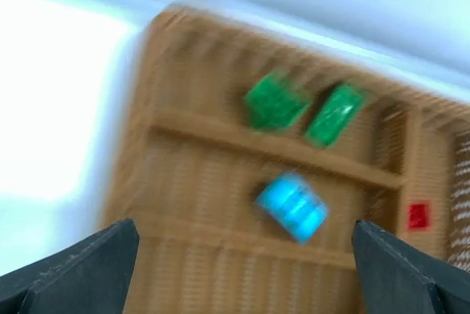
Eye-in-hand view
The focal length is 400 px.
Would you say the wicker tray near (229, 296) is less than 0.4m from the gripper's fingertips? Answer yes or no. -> yes
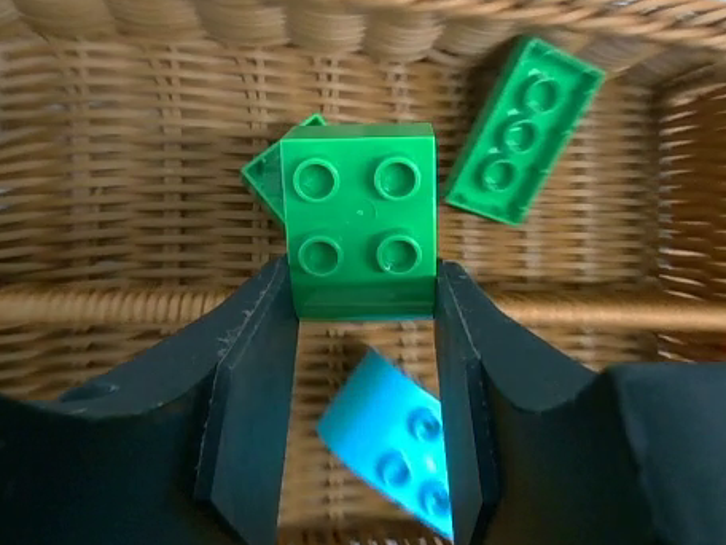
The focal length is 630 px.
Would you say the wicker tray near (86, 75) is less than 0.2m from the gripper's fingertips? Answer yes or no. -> yes
